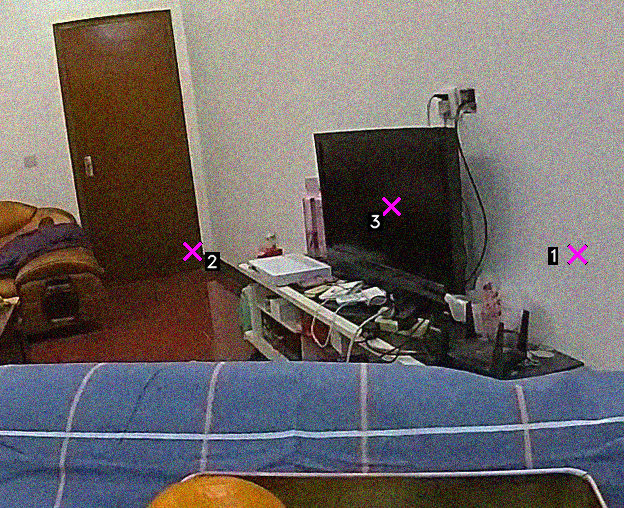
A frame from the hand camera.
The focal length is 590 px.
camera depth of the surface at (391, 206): 179 cm
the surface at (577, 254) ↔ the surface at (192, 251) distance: 354 cm
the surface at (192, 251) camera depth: 450 cm
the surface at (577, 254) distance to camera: 132 cm
